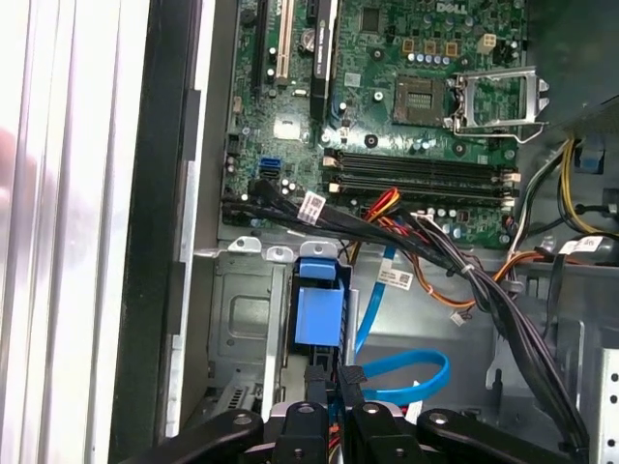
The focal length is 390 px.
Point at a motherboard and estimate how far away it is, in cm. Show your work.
Location: (362, 99)
Edges: (232, 98), (524, 125)
Size in the image = sqrt((524 - 232)^2 + (125 - 98)^2) = 293 px
Actual size ≈ 23.8 cm
Depth = focal length * actual size / size in the image = 390 * 23.8 / 293 = 31.7 cm
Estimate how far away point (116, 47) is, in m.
0.34
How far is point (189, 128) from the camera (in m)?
0.17
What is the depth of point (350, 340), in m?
0.19
